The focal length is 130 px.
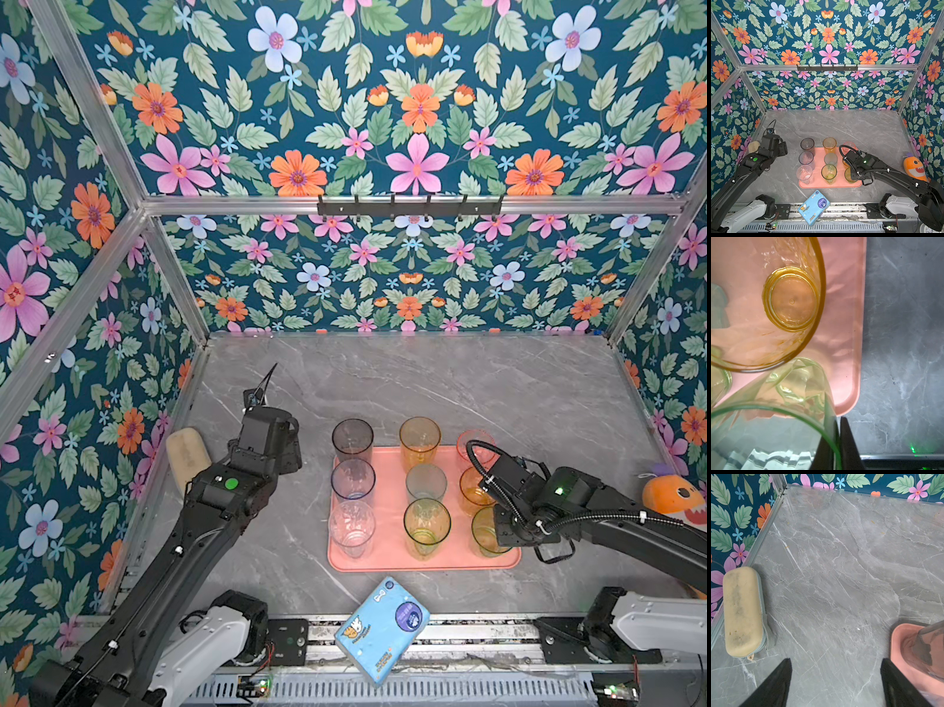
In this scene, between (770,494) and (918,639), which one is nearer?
(918,639)

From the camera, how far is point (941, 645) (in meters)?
0.133

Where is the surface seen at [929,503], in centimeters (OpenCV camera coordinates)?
(33.0, -26.2, 39.7)

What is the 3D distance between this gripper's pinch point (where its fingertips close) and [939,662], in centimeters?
13.0

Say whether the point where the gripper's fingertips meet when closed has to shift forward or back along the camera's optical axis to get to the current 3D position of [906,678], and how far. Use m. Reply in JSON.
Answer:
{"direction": "back", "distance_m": 0.025}

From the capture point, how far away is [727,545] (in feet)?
1.247

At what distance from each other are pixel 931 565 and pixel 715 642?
53.5 centimetres

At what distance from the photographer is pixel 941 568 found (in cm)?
31.0

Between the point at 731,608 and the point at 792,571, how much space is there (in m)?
0.146

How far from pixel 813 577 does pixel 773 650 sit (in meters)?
0.176

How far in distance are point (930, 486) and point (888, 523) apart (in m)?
0.182

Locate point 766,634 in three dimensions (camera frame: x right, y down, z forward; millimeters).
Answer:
(-118, 80, 263)

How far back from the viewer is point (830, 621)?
11.47 inches

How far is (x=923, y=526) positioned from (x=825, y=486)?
356 mm

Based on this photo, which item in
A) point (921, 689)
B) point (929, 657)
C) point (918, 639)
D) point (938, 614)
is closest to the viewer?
point (929, 657)

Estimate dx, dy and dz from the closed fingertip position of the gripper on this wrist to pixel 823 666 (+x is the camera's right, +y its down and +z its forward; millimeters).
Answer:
(-14, 90, 168)

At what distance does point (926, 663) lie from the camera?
0.165 metres

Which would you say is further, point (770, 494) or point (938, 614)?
point (770, 494)

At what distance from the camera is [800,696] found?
24.7 cm

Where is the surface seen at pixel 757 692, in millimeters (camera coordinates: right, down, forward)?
(-34, 48, 68)

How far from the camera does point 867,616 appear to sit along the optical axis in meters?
0.287

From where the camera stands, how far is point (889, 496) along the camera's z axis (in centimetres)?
43.8

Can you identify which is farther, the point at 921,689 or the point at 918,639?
the point at 921,689

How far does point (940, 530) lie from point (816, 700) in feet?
1.651

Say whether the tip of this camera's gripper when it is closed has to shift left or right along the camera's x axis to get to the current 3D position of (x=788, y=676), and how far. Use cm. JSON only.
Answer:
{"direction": "left", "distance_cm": 3.2}

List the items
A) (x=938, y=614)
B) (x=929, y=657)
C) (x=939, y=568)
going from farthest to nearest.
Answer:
(x=939, y=568) → (x=938, y=614) → (x=929, y=657)

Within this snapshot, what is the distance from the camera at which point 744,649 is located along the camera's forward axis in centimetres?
24.8
